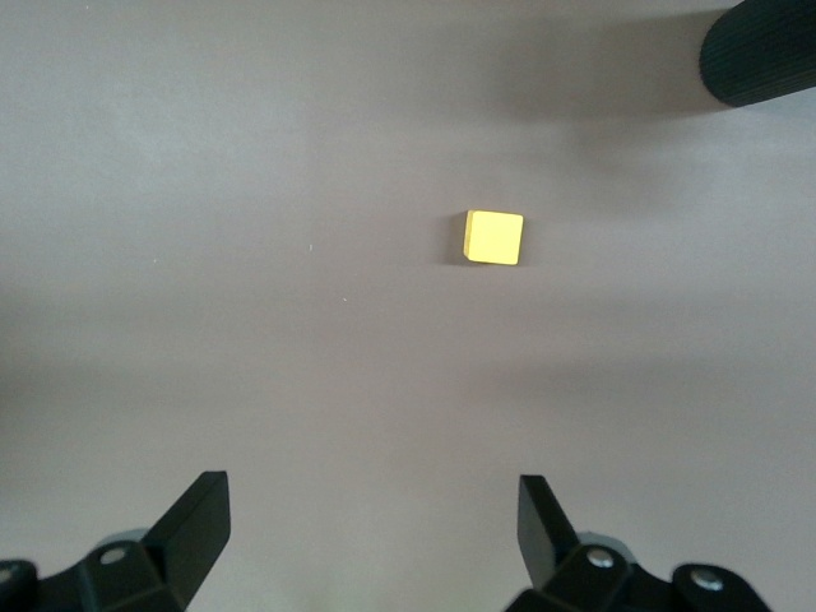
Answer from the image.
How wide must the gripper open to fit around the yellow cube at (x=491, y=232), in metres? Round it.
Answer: 0.05 m
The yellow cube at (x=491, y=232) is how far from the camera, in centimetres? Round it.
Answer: 49 cm
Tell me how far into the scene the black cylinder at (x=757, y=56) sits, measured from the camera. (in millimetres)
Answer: 417 mm
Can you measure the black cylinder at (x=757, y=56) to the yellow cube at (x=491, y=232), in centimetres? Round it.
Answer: 27 cm
